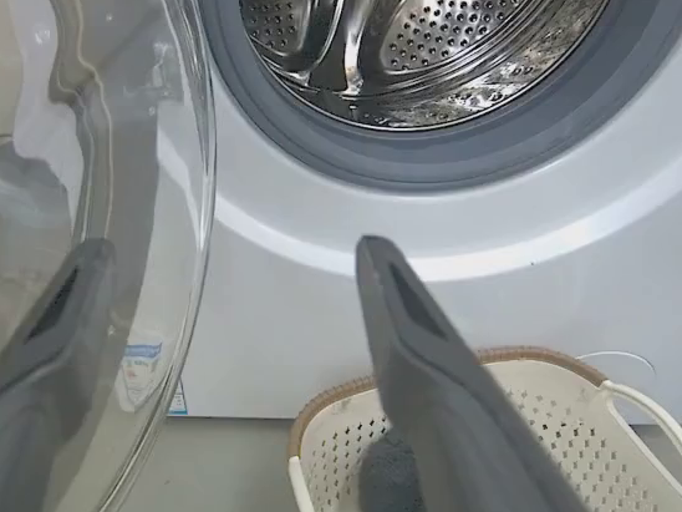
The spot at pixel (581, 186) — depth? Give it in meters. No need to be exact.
About 0.52 m
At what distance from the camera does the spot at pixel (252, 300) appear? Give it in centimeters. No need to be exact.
About 56 cm
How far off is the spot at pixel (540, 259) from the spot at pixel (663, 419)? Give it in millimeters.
About 155 mm
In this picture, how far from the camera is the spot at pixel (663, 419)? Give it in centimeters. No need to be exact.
About 53 cm
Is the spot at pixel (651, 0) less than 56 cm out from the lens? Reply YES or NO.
YES
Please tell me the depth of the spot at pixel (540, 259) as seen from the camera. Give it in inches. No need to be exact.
About 21 in
